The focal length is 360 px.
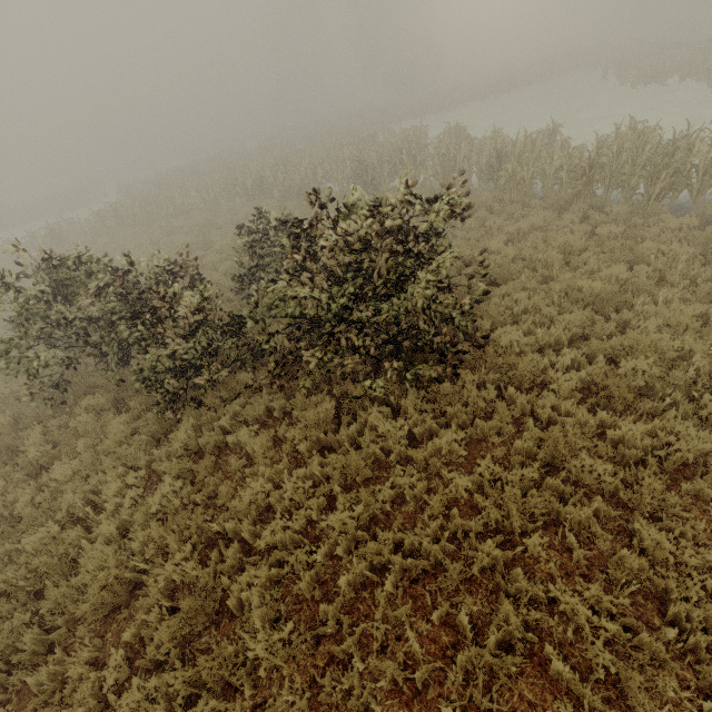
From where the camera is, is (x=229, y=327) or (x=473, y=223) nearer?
(x=229, y=327)

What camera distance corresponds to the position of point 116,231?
2319 centimetres

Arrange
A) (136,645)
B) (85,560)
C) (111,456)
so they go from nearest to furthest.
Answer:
(136,645) < (85,560) < (111,456)

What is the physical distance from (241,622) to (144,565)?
168 centimetres

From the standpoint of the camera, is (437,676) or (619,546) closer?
(437,676)

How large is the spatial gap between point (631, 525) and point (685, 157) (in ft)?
36.4

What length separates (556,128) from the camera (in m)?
15.7

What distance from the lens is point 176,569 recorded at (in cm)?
461

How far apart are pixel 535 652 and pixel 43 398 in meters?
9.80

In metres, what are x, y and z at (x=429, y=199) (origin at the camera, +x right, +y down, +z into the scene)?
(1.30, -2.75, 6.26)

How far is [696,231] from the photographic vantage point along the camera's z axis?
26.8 feet

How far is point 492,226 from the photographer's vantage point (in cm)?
1137

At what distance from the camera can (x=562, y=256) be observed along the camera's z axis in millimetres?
8742

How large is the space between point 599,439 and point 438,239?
433 centimetres

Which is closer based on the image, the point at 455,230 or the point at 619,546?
the point at 619,546

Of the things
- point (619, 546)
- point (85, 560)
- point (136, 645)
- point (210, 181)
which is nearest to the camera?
point (619, 546)

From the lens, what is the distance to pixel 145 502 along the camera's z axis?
5605 millimetres

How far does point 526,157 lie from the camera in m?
13.9

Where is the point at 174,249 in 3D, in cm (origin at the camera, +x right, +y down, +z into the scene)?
(-906, -529, 1773)
